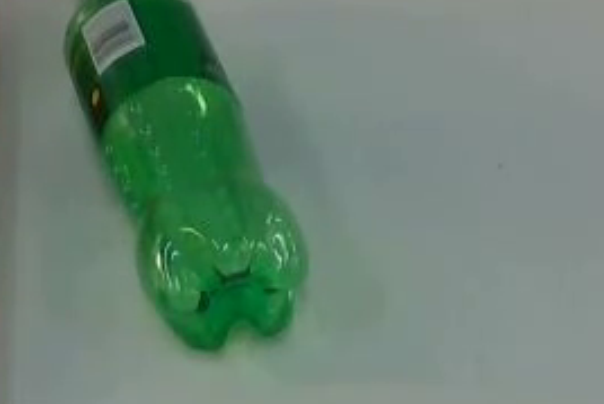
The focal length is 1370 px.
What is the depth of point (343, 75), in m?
0.623
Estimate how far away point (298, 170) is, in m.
0.583
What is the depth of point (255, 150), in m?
0.594
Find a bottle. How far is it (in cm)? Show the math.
Location: (219, 240)
Endpoints: (106, 165), (236, 104)
Span in the image = √((236 − 106)² + (165 − 104)²) = 144 px
True span ≈ 5.6 cm
Depth = focal length × true span / span in the image = 1370 × 5.6 / 144 = 53.3 cm
